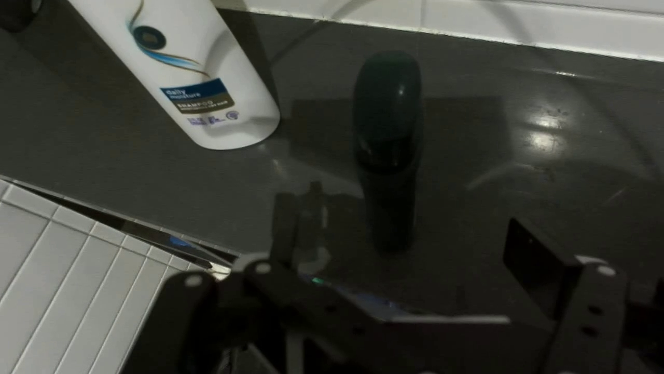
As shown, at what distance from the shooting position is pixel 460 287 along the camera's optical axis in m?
0.233

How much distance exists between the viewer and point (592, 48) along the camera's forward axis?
0.922 feet

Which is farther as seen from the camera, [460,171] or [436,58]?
[436,58]

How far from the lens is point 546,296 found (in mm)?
131

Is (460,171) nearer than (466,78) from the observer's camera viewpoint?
Yes

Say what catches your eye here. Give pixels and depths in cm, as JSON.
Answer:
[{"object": "black bottle", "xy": [389, 150], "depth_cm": 12.9}]

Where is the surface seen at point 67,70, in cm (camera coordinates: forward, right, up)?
(37.6, -26.1, 11.5)

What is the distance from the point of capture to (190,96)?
242 millimetres

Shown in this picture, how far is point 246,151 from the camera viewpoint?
0.301 meters

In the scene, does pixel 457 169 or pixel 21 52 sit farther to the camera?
pixel 21 52

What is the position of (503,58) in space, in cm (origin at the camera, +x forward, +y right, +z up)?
(29.9, 13.4, 10.1)

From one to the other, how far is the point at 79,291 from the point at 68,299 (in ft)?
0.066

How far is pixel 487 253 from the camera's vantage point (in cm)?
23.9

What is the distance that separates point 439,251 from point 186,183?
196 mm

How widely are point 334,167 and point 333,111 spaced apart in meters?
0.050

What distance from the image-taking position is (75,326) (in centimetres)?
65.2

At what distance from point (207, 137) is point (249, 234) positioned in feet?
0.261

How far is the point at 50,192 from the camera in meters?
0.326
